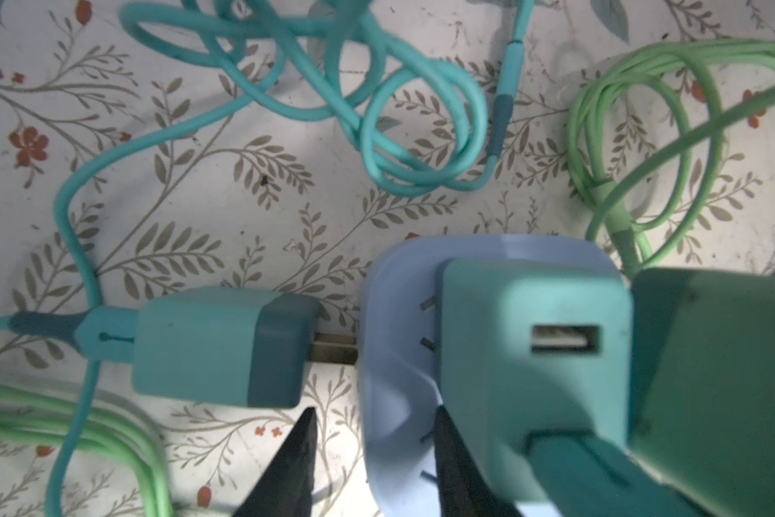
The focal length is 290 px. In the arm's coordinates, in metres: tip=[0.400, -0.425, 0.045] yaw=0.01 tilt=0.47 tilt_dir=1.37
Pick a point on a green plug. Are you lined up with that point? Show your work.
Green plug: pixel (716, 384)
Where the gripper would land: (371, 425)
Gap right in the picture ~ 0.057 m
Gap up in the picture ~ 0.029 m
Picture right, in the arm's axes = (cos(yaw), sin(yaw)) = (cos(0.01), sin(0.01)) = (1.000, 0.010)
Picture up, in the arm's axes = (-sin(yaw), cos(yaw)) = (-0.010, 1.000)
Move = gap right * picture right + gap up * picture up = 0.057 * (1.000, 0.010) + 0.029 * (-0.010, 1.000) = (0.057, 0.030) m
Goal = tip + move = (0.400, -0.425) + (0.057, 0.030) = (0.457, -0.395) m
Distance to move = sqrt(0.057**2 + 0.030**2) = 0.064 m
Lined up (within 0.02 m)? 0.064 >= 0.02, so no
